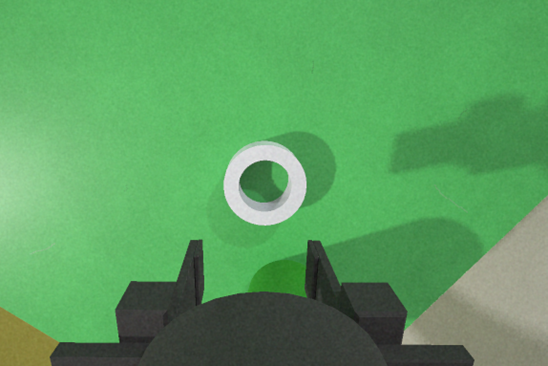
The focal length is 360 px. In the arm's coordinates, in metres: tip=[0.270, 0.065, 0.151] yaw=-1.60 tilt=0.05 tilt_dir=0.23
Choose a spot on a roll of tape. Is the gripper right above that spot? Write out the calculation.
Roll of tape: pixel (274, 206)
Where the gripper would land: (253, 198)
Error right in the picture ≈ 0.013 m
Error up in the picture ≈ -0.002 m
Picture right, in the arm's axes = (cos(yaw), sin(yaw)) = (cos(-1.60), sin(-1.60)) = (-0.029, -1.000)
Picture up, in the arm's axes = (-sin(yaw), cos(yaw)) = (1.000, -0.029)
Move = error right × picture right + error up × picture up = 0.013 × (-0.029, -1.000) + (-0.002) × (1.000, -0.029) = (-0.002, -0.013) m
Goal = tip + move = (0.270, 0.065) + (-0.002, -0.013) = (0.268, 0.052) m
Distance to move = √((-0.002)² + (-0.013)²) = 0.013 m
Lined up (within 0.02 m)? 0.013 < 0.02, so yes
